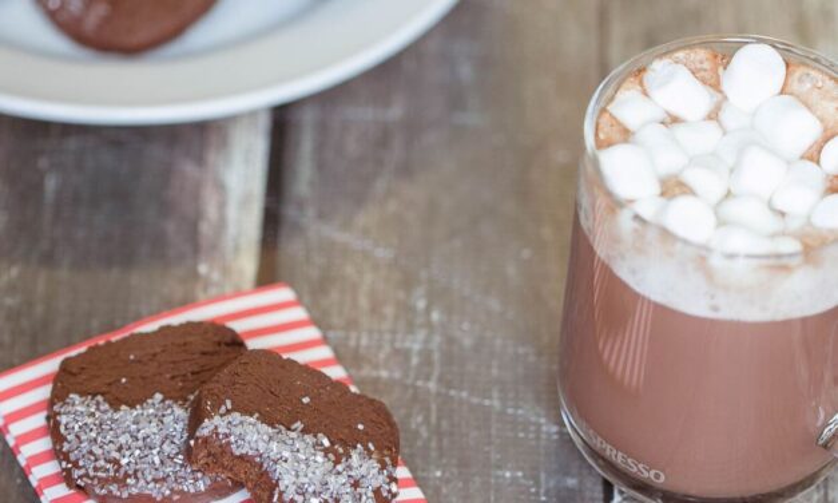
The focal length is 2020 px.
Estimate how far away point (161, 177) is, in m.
0.581
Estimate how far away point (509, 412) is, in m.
0.520
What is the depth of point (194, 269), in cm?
55.7
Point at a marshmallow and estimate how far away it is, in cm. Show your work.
Pixel: (787, 126)
Edge pixels: (761, 105), (810, 145)
Apparent span = sqrt((810 - 761)^2 + (145 - 105)^2) = 63 px
Real span ≈ 1.4 cm
Distance from the camera = focal length * real span / apparent span = 2020 * 1.4 / 63 = 44.9 cm
